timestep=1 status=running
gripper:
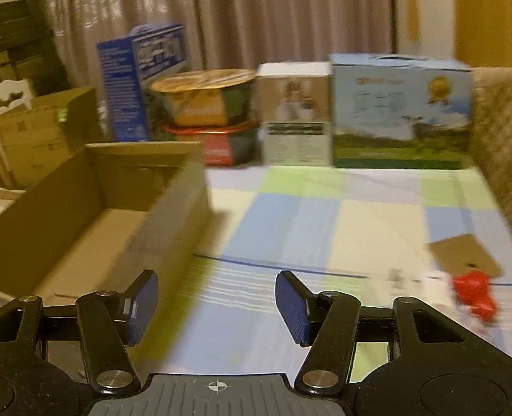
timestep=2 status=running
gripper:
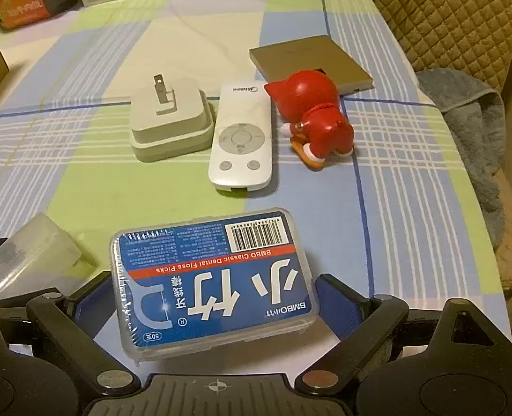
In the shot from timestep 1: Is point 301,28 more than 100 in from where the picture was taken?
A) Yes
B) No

B

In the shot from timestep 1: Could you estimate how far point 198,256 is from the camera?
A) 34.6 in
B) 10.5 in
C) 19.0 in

C

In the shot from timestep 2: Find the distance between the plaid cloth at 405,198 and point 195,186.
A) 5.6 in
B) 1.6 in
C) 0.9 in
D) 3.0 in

A

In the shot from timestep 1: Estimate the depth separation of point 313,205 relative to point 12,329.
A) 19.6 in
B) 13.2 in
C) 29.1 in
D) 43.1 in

A

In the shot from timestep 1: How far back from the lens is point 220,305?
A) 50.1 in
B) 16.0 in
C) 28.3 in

B

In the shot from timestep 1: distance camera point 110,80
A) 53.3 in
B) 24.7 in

B

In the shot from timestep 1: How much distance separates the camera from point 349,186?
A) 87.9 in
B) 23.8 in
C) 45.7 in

B

